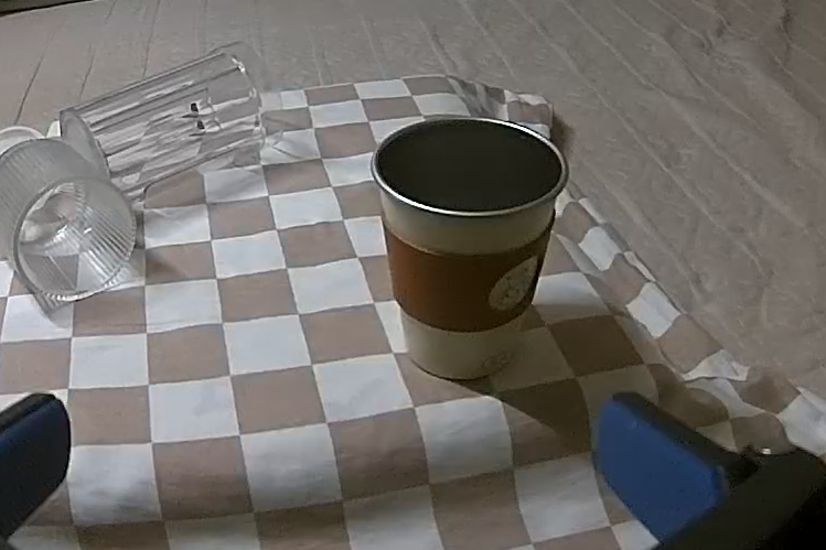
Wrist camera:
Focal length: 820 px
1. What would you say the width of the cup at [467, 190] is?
0.069 m.
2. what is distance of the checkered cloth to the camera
0.342 m.
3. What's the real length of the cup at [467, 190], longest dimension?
0.116 m.
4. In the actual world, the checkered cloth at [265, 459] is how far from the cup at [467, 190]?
0.144 m.
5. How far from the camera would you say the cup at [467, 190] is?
0.343 m.
